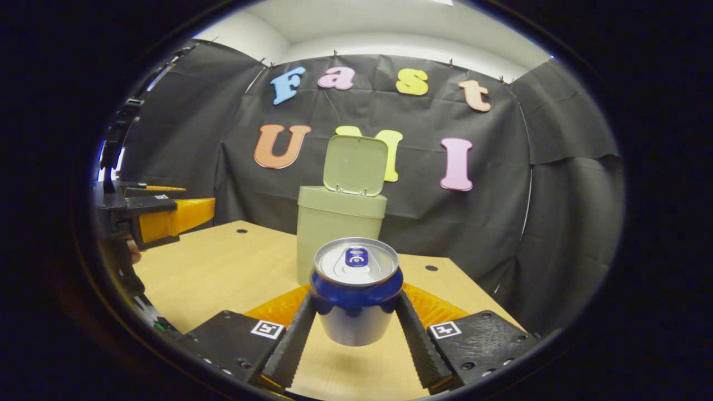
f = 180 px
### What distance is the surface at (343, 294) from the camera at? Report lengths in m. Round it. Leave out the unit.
0.09

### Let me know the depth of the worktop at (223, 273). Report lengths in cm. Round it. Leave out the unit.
37

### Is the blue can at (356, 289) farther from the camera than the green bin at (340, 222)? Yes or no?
No.

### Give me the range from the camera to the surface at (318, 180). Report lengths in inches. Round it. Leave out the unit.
35

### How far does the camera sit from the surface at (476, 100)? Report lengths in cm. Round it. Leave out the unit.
67

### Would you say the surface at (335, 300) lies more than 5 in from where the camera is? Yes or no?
No.

